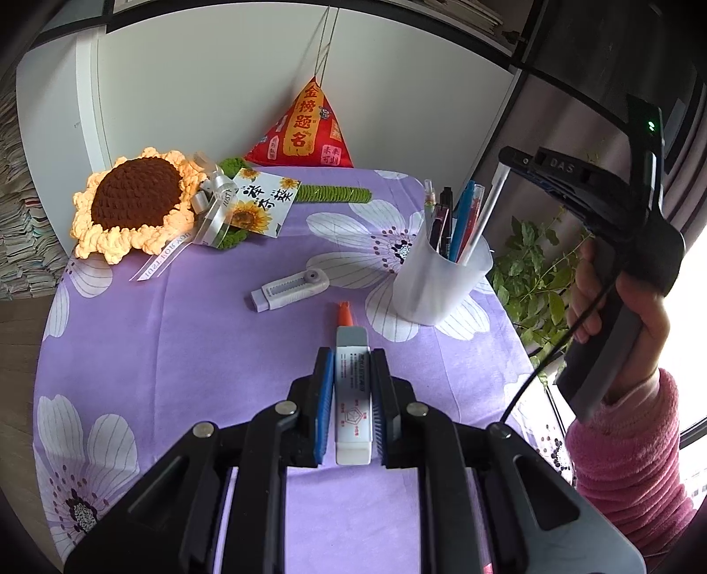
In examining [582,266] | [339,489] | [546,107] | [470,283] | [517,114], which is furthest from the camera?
[517,114]

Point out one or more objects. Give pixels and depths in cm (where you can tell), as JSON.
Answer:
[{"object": "clear pen", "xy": [491, 207]}, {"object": "white eraser", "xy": [352, 397], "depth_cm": 10.7}, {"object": "orange pen", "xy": [343, 312], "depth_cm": 25.7}, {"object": "translucent white cup", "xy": [437, 287], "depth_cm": 23.3}, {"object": "purple cloth", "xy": [176, 345], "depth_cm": 20.4}, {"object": "pink sleeve", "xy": [627, 463]}]

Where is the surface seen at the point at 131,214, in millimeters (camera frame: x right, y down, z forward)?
(-243, -81, 213)

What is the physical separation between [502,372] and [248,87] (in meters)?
0.661

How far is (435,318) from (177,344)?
25.4 cm

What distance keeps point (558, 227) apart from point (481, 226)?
52.2cm

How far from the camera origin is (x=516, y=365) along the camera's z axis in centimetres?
27.4

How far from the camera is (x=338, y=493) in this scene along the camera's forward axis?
0.165 metres

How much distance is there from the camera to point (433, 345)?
10.58 inches

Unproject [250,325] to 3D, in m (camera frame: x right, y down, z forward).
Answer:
(-0.097, 0.034, 0.236)

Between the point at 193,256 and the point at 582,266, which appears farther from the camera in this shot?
the point at 193,256

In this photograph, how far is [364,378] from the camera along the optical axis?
11.2 cm

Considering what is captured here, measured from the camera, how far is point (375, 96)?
516mm

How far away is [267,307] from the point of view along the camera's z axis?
24.5 centimetres

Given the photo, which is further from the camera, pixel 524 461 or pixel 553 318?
pixel 553 318

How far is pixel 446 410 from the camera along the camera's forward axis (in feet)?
0.734

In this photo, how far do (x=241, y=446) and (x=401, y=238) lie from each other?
325mm

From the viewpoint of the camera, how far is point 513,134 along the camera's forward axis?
653 millimetres
